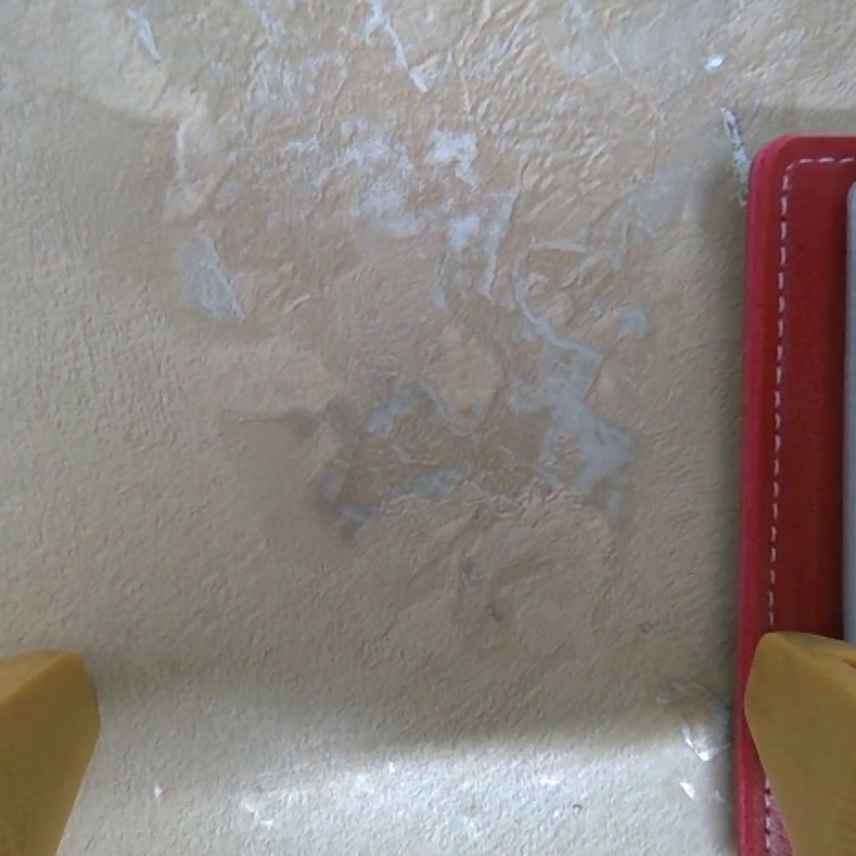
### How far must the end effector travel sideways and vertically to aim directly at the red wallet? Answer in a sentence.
It needs 0.048 meters to the right and 0.060 meters up.

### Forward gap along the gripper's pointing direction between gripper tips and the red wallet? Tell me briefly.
Approx. 0.021 meters.

